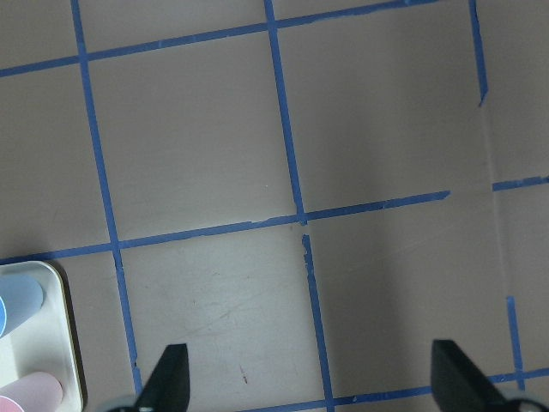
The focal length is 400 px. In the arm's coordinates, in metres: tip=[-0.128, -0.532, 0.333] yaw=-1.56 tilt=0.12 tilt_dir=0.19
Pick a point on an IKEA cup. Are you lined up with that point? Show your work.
IKEA cup: pixel (21, 293)
Where the gripper would land: (295, 253)
Error right in the image ≈ -0.321 m
Error up in the image ≈ -0.037 m
Image right, in the arm's axes = (cos(yaw), sin(yaw)) = (cos(-1.56), sin(-1.56)) = (0.011, -1.000)
Image up, in the arm's axes = (-sin(yaw), cos(yaw)) = (1.000, 0.011)
Move = error right × image right + error up × image up = -0.321 × (0.011, -1.000) + (-0.037) × (1.000, 0.011) = (-0.041, 0.321) m
New position = tip + move = (-0.128, -0.532) + (-0.041, 0.321) = (-0.169, -0.211) m
Length of the move = √((-0.041)² + 0.321²) = 0.324 m
Lined up (within 0.02 m)? 0.324 ≥ 0.02, so no
